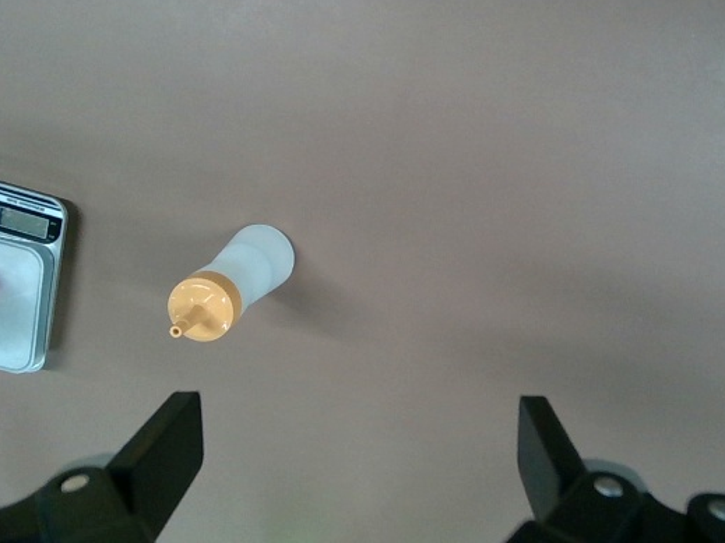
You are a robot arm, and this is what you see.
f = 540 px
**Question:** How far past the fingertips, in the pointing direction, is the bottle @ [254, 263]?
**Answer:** 32.8 centimetres

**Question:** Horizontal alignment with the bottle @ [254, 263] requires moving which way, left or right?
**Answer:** left

